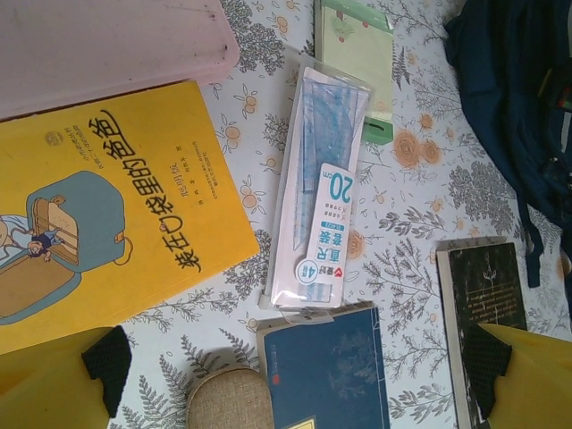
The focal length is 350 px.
Toward the yellow book seen at (116, 206), the pink case seen at (107, 45) must move in the image in this vertical direction: down.
To line the packaged ruler seen at (322, 197) up with the gripper, the robot's other arm would have to move it in this image to the left.
In this photo, the way the packaged ruler seen at (322, 197) must go, left or right, to reach the yellow book seen at (116, 206) is left.
The direction the pink case seen at (107, 45) must move sideways to be horizontally centred in the image is right.
